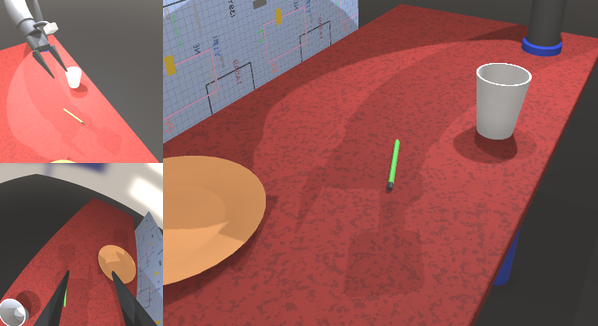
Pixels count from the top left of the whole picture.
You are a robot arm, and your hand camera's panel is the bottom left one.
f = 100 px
how far is the pencil at 65,299 from the plate at 116,263 in real life
Tell me briefly.
Somewhere around 351 millimetres.

What distance is the pencil at 65,299 from the camera at? Answer in a sentence.
It's roughly 342 millimetres from the lens.

Under 100 millimetres from the camera, the cup at 13,313? Write 1 for yes and 0 for no.
0

The spot at 137,239 closer than the spot at 160,317? Write 1 for yes and 0 for no.
0

What's the depth to the plate at 116,263? Tell me briefly.
Around 541 millimetres.

How far is the spot at 120,313 from where the picture was taken? Tell me briefly.
Close to 351 millimetres.

